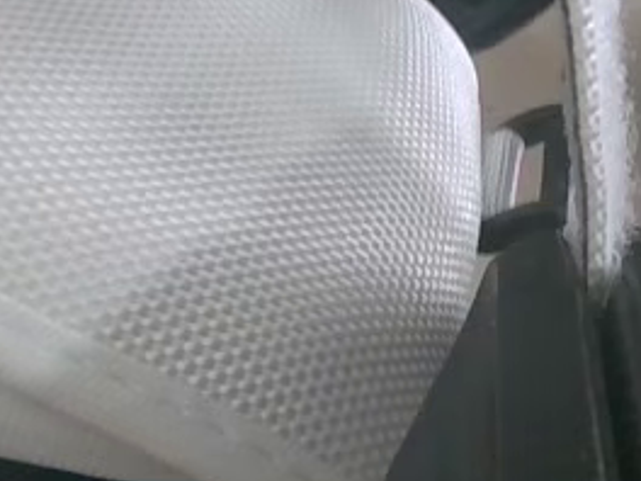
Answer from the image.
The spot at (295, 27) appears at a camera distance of 124 mm.
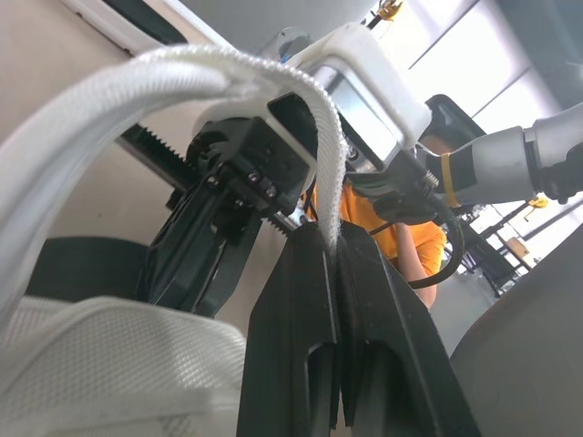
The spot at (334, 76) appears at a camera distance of 107 mm.
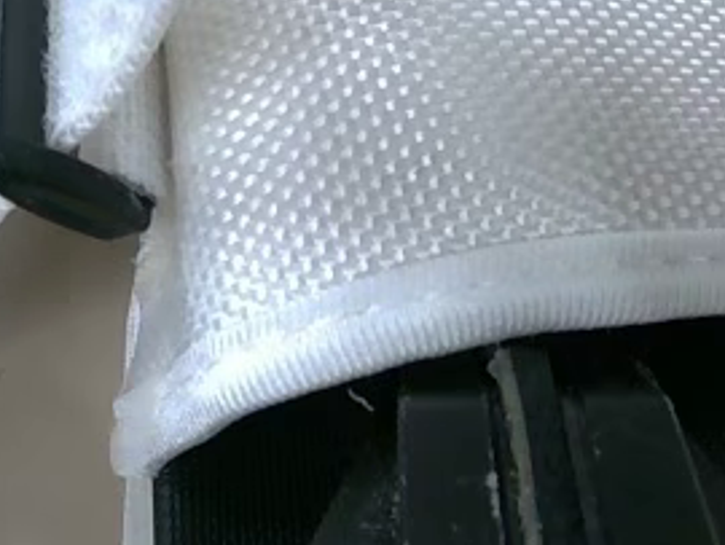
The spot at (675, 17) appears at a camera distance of 97 mm.
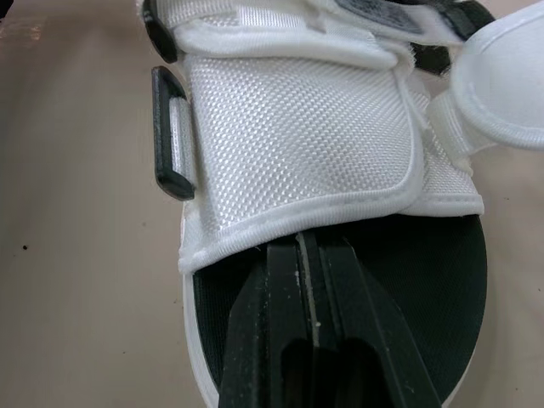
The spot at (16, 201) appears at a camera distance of 120 mm.
